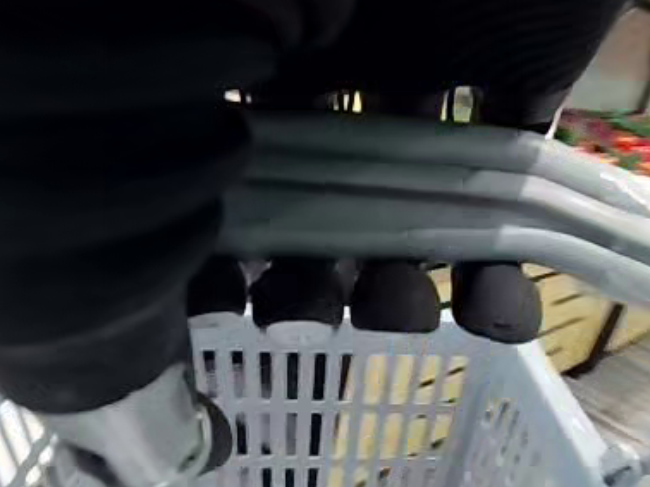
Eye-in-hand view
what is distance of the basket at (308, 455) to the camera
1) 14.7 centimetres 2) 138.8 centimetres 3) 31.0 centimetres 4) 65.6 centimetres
3

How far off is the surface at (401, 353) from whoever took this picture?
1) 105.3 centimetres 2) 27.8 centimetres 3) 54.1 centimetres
2

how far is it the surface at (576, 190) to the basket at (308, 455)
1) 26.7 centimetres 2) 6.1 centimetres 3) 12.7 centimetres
1

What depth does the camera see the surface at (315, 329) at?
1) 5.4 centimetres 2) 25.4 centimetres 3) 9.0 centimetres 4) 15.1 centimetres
3

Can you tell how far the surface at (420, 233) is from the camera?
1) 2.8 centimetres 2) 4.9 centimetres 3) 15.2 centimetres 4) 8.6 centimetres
4

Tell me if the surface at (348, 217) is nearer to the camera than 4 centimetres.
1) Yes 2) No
2

